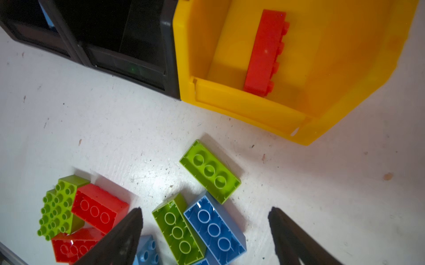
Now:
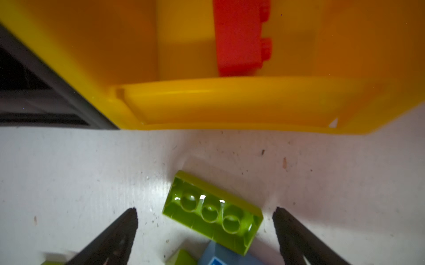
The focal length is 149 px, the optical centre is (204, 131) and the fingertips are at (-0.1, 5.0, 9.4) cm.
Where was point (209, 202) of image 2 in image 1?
[211, 164]
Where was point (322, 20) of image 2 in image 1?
[305, 83]
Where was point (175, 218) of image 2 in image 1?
[186, 167]
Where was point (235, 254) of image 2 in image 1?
[216, 201]
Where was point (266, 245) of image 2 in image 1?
[236, 207]
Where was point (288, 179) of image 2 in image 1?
[263, 168]
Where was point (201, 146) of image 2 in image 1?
[216, 130]
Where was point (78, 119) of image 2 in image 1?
[156, 85]
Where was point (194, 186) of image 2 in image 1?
[204, 151]
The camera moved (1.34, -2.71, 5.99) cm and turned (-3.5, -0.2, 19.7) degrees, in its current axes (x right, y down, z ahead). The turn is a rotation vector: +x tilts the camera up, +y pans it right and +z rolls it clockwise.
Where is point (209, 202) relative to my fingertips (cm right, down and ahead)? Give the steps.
Same point in image 1: (211, 164)
Lens distortion: small
Corrected for the turn = (211, 164) rotated by (3.5, 0.2, -19.7) degrees = (220, 150)
Shift in y = 150 − 202 = -52 px
Pixels from centre = 150 − 131 = 19 px
Depth = (focal length × move down − pixels from centre × move ahead) / shift = (149 × (-2.71) − 19 × 5.99) / (-52) = (-403.79 − 113.81) / (-52) = -517.6 / (-52) = 10.0 cm
Right of the camera ≈ 0.4 cm
Down from the camera ≈ 4.4 cm
From the fingertips = (right, down, depth) − fingertips = (0.4, 4.4, 10.0) − (-0.1, 5.0, 9.4) = (0.5, -0.6, 0.6) cm
Would the fingertips close on that exact spot? maybe
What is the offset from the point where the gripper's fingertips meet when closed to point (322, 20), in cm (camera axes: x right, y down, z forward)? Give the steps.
Same point in image 1: (305, 83)
Lens distortion: small, but non-square pixels can throw off triangulation
Estimated depth ≈ 8.0 cm
Right of the camera ≈ 6.4 cm
Down from the camera ≈ -5.6 cm
From the fingertips = (right, down, depth) − fingertips = (6.4, -5.6, 8.0) − (-0.1, 5.0, 9.4) = (6.5, -10.6, -1.4) cm
Would the fingertips close on that exact spot? no
